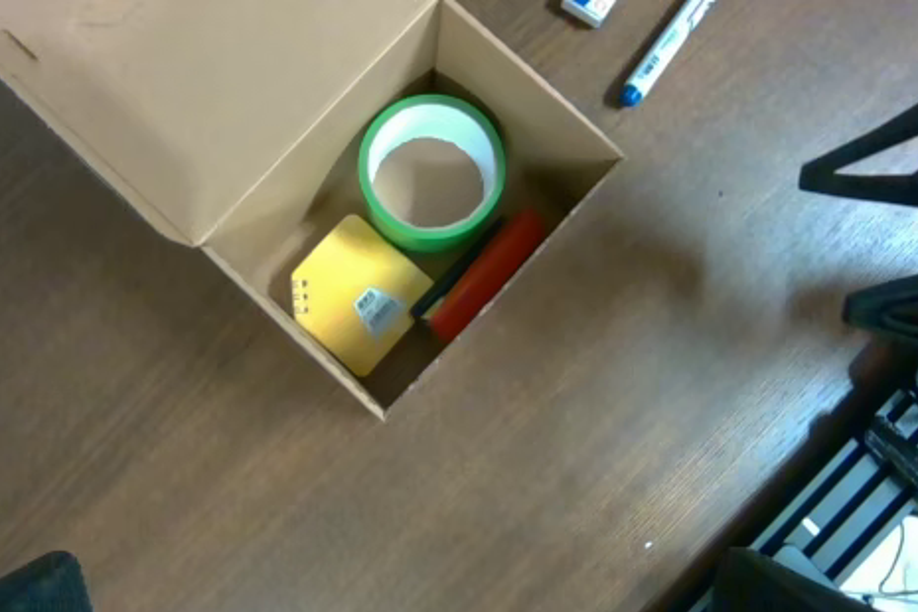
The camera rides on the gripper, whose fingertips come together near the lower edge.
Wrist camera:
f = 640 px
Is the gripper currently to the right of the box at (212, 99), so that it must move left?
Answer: yes
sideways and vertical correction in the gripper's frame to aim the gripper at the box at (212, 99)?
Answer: Left by 4.1 inches, up by 1.8 inches.
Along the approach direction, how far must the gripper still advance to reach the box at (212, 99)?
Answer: Approx. 11.4 inches.
